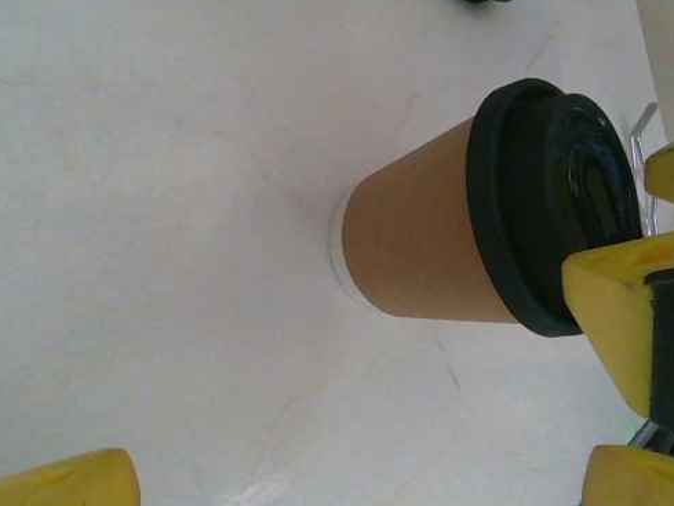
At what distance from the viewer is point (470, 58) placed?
1.087 feet

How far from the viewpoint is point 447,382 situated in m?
0.27

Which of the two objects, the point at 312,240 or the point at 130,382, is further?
the point at 312,240

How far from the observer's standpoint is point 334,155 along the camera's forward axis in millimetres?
245

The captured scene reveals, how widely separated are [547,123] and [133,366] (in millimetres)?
149

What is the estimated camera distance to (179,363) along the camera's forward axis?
183 millimetres

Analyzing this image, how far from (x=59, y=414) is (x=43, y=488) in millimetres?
91

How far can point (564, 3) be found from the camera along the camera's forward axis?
1.430 ft

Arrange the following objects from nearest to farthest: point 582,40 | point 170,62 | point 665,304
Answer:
point 665,304, point 170,62, point 582,40

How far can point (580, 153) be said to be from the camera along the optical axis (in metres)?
0.17

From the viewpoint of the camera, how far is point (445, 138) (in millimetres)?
193

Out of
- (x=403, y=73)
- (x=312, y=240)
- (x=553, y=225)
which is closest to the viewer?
(x=553, y=225)

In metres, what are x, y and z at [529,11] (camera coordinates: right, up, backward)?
(0.140, 0.175, -0.393)

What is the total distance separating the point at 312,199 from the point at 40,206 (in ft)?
0.34

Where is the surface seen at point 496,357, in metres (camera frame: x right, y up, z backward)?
(0.090, -0.059, -0.302)

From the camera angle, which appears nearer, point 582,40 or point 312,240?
point 312,240

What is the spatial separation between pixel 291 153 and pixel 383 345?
9.4cm

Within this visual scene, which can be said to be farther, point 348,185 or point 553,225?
point 348,185

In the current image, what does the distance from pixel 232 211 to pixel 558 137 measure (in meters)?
0.12

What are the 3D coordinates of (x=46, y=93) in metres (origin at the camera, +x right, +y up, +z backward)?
(-0.090, 0.049, -0.170)

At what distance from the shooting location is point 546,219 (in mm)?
154

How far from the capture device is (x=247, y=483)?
192 millimetres

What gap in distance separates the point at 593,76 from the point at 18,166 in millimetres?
442
